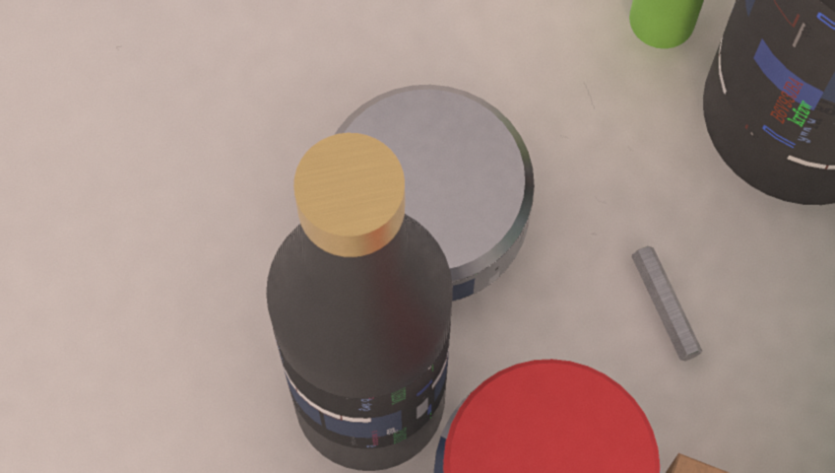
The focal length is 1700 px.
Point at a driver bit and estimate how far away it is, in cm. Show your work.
Pixel: (667, 304)
Opposite edges: (641, 248), (692, 358)
Size in the image = sqrt((692 - 641)^2 + (358 - 248)^2) = 121 px
Actual size: about 4.9 cm
Depth = focal length * actual size / size in the image = 1700 * 4.9 / 121 = 68.8 cm
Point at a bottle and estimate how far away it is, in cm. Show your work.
Pixel: (360, 308)
Opposite edges: (266, 296), (451, 307)
Size in the image = sqrt((451 - 266)^2 + (307 - 296)^2) = 185 px
Actual size: about 5.9 cm
Depth = focal length * actual size / size in the image = 1700 * 5.9 / 185 = 54.2 cm
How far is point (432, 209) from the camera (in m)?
0.666
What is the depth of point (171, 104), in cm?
71.9
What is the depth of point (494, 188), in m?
0.669
